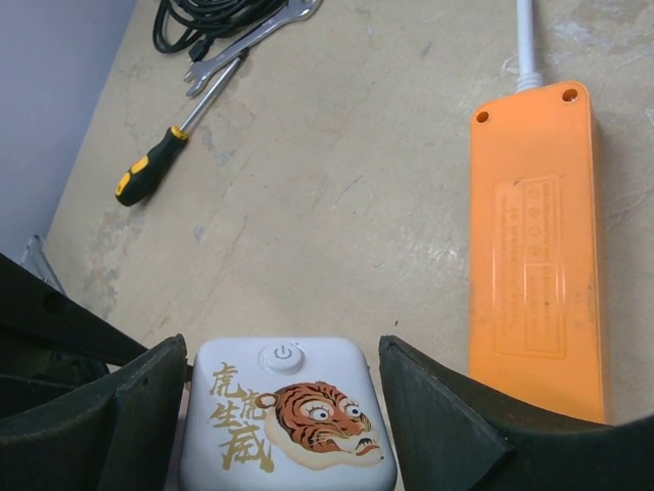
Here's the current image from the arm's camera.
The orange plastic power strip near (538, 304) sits 10.9 centimeters from the gripper's fingertips.
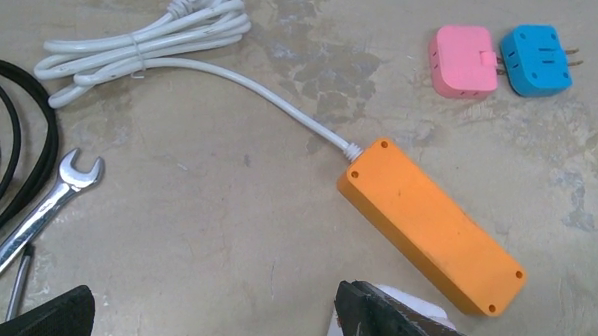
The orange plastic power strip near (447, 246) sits 24.1 centimeters from the gripper's fingertips.
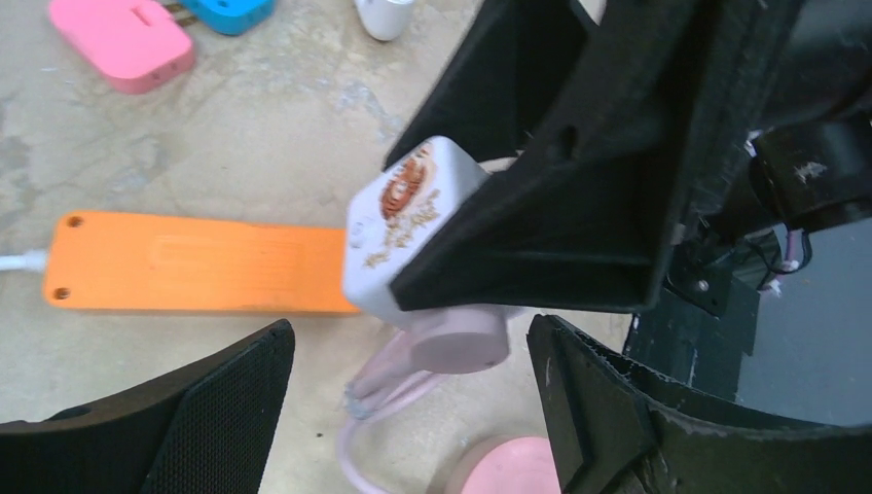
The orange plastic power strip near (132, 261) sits 16.7 centimeters from the gripper's fingertips.
